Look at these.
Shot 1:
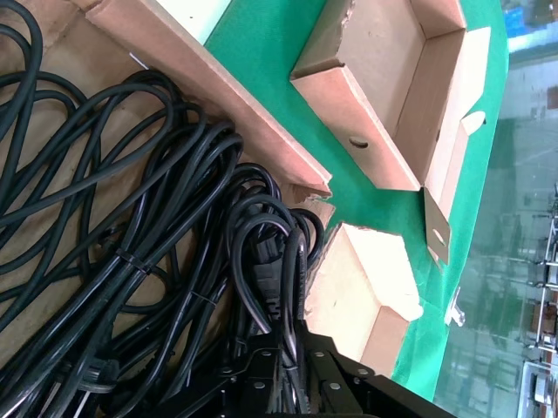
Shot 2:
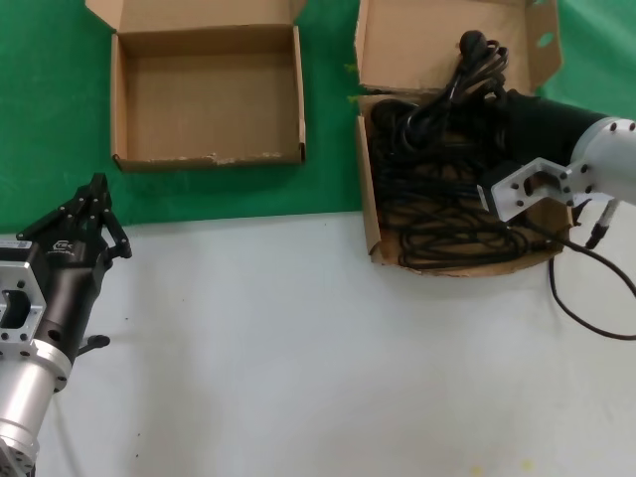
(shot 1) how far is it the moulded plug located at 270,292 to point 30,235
roughly 0.13 m
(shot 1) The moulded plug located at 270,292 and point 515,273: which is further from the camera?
point 515,273
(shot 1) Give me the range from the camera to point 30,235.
roughly 0.17 m
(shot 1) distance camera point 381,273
roughly 0.35 m
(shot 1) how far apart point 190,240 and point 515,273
roughly 4.29 m
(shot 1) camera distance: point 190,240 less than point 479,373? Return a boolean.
true
